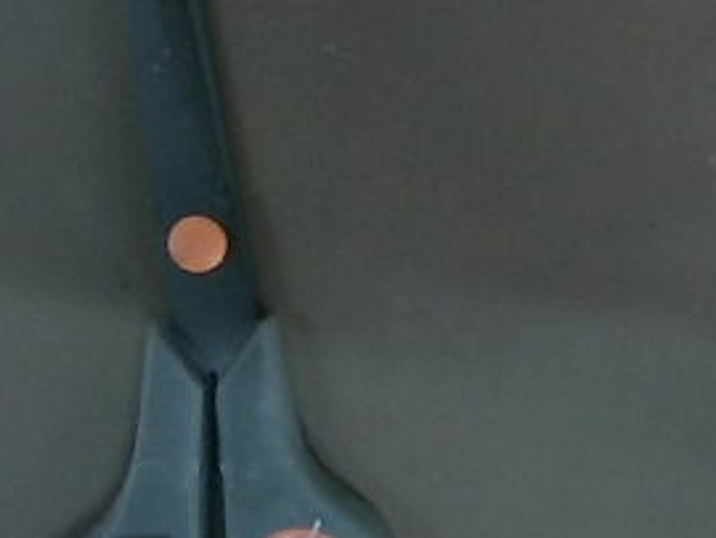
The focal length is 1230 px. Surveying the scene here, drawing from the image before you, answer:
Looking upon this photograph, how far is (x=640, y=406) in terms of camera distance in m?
0.217

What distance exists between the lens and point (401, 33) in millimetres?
209

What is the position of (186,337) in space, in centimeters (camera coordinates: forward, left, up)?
(22.3, 3.1, -1.2)

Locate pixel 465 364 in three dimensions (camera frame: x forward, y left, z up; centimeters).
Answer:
(22.0, -1.9, -1.7)

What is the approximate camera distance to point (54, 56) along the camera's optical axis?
0.720 ft

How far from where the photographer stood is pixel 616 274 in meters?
0.213

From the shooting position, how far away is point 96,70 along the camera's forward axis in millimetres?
219

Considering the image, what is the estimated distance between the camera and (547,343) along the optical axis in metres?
0.217

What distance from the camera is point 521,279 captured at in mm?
215

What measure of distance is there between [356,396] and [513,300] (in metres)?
0.034

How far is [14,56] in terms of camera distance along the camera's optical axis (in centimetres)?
22.1

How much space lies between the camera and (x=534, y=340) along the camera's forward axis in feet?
0.712

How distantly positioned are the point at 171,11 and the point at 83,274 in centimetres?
5.1

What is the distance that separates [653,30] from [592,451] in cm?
7.6

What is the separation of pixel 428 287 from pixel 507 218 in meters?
0.019

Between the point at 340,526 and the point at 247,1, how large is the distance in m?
0.094

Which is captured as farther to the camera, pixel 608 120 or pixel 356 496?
pixel 356 496

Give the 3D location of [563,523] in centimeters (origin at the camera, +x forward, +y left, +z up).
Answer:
(22.3, -3.8, -4.7)

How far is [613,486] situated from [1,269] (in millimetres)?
119
